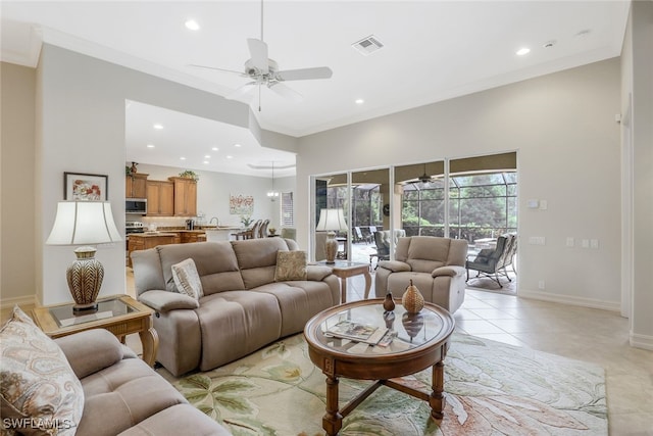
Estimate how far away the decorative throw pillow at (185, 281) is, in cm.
283.2
